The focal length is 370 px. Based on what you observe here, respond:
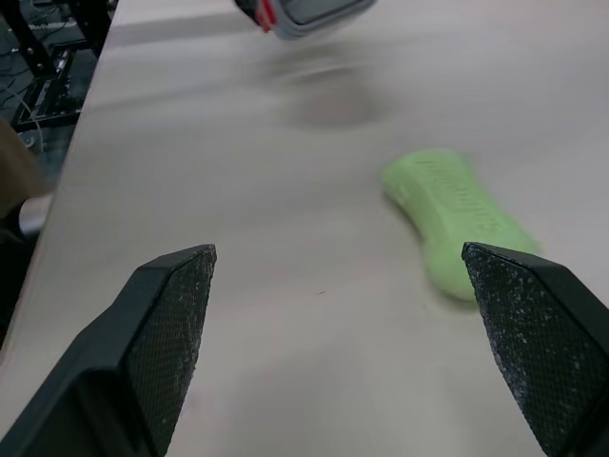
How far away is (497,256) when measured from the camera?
3.46 inches

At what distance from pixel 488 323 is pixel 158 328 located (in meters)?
0.077

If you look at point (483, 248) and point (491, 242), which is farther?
point (491, 242)

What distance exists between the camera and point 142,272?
0.074 m

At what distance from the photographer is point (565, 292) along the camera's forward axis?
68 mm

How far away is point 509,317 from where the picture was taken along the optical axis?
82mm

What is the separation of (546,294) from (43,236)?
0.773 feet

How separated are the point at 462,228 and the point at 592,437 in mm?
108

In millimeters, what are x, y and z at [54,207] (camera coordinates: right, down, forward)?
(-151, -13, 221)

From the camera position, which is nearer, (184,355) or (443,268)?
(184,355)

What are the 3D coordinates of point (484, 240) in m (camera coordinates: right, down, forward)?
(0.074, 0.005, 0.153)

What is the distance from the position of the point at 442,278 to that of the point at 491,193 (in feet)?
0.247

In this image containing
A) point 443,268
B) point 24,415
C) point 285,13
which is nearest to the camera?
point 24,415

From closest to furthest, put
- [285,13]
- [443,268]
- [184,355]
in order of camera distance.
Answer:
[184,355], [443,268], [285,13]

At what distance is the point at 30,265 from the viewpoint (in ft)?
0.632

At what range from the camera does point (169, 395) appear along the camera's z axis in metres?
0.071

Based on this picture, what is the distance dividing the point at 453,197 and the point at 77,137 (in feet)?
0.861

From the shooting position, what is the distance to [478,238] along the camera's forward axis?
15.5cm

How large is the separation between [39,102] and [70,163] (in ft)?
4.236

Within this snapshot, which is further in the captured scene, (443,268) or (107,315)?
(443,268)

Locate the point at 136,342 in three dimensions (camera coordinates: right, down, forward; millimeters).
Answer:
(-27, 18, 59)

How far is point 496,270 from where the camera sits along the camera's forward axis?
8.8 cm

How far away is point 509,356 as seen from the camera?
0.270 feet
